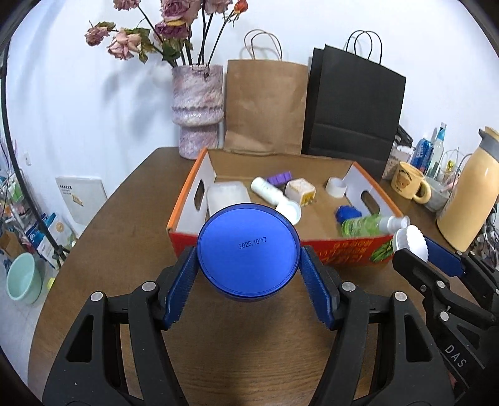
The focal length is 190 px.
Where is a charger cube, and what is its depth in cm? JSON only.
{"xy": [299, 190], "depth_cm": 33.0}
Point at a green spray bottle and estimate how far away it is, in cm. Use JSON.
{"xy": [371, 225], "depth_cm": 21.6}
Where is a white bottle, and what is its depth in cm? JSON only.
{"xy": [268, 190], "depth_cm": 33.5}
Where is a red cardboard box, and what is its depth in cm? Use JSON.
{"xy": [343, 248], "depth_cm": 20.3}
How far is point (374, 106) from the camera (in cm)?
36.3
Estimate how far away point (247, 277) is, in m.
0.104
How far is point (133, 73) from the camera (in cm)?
41.7
